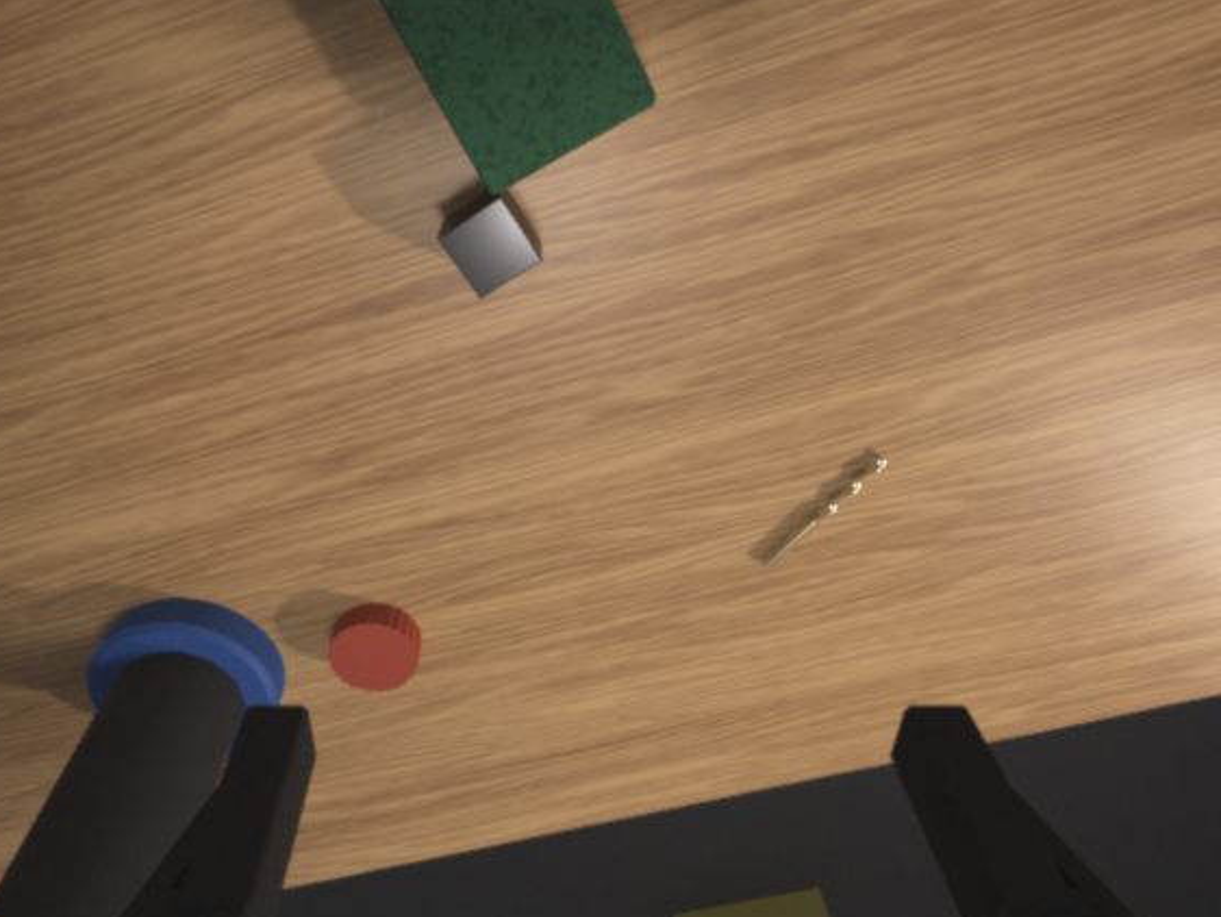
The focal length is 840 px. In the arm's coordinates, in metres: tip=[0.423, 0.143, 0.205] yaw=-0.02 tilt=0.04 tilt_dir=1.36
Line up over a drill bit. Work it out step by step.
Drill bit: at (822, 513)
Spot straight below the gripper: (547, 236)
Gap right in the picture: about 0.123 m
Gap up in the picture: about -0.124 m
Picture right, in the arm's axes = (cos(yaw), sin(yaw)) = (cos(-0.02), sin(-0.02)) = (1.000, -0.020)
Picture up, in the arm's axes = (-sin(yaw), cos(yaw)) = (0.020, 1.000)
Move = gap right * picture right + gap up * picture up = 0.123 * (1.000, -0.020) + (-0.124) * (0.020, 1.000) = (0.121, -0.126) m
Goal = tip + move = (0.423, 0.143) + (0.121, -0.126) = (0.544, 0.017) m
Length of the move = sqrt(0.121^2 + (-0.126)^2) = 0.175 m
Lined up before moving (within 0.02 m)? 0.175 >= 0.02, so no
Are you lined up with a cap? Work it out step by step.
Cap: at (374, 646)
Spot straight below the gripper: (547, 236)
Gap right in the picture: about -0.078 m
Gap up in the picture: about -0.191 m
Picture right, in the arm's axes = (cos(yaw), sin(yaw)) = (cos(-0.02), sin(-0.02)) = (1.000, -0.020)
Picture up, in the arm's axes = (-sin(yaw), cos(yaw)) = (0.020, 1.000)
Move = gap right * picture right + gap up * picture up = -0.078 * (1.000, -0.020) + (-0.191) * (0.020, 1.000) = (-0.082, -0.189) m
Goal = tip + move = (0.423, 0.143) + (-0.082, -0.189) = (0.341, -0.046) m
Length of the move = sqrt((-0.082)^2 + (-0.189)^2) = 0.206 m
Lined up (within 0.02 m)? 0.206 >= 0.02, so no
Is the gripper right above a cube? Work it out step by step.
Cube: at (489, 242)
Spot straight below the gripper: (547, 236)
Gap right in the picture: about -0.021 m
Gap up in the picture: about 0.006 m
Picture right, in the arm's axes = (cos(yaw), sin(yaw)) = (cos(-0.02), sin(-0.02)) = (1.000, -0.020)
Picture up, in the arm's axes = (-sin(yaw), cos(yaw)) = (0.020, 1.000)
Move = gap right * picture right + gap up * picture up = -0.021 * (1.000, -0.020) + 0.006 * (0.020, 1.000) = (-0.021, 0.006) m
Goal = tip + move = (0.423, 0.143) + (-0.021, 0.006) = (0.402, 0.149) m
Length of the move = sqrt((-0.021)^2 + 0.006^2) = 0.022 m
Lined up (within 0.02 m)? 0.022 >= 0.02, so no
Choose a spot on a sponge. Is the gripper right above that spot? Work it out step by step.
Sponge: at (500, 18)
Spot straight below the gripper: (547, 236)
Gap right in the picture: about -0.017 m
Gap up in the picture: about 0.076 m
Picture right, in the arm's axes = (cos(yaw), sin(yaw)) = (cos(-0.02), sin(-0.02)) = (1.000, -0.020)
Picture up, in the arm's axes = (-sin(yaw), cos(yaw)) = (0.020, 1.000)
Move = gap right * picture right + gap up * picture up = -0.017 * (1.000, -0.020) + 0.076 * (0.020, 1.000) = (-0.015, 0.076) m
Goal = tip + move = (0.423, 0.143) + (-0.015, 0.076) = (0.408, 0.219) m
Length of the move = sqrt((-0.015)^2 + 0.076^2) = 0.077 m
Lined up (within 0.02 m)? 0.077 >= 0.02, so no
